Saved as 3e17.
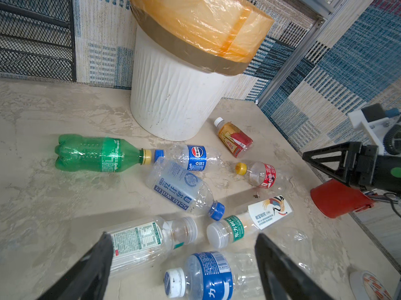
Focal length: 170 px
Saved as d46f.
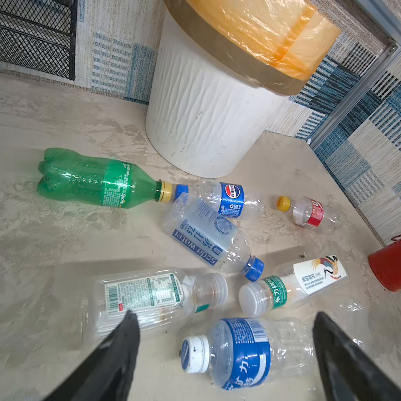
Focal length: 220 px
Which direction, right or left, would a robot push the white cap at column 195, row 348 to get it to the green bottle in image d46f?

left

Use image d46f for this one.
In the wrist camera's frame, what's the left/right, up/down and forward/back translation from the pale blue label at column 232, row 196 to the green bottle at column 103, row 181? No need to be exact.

left: 16 centimetres, then up: 2 centimetres, then back: 9 centimetres

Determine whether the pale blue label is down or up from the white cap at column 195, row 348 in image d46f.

up

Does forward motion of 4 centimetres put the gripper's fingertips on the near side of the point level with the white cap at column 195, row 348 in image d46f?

yes

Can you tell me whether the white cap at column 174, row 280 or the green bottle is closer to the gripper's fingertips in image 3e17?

the white cap

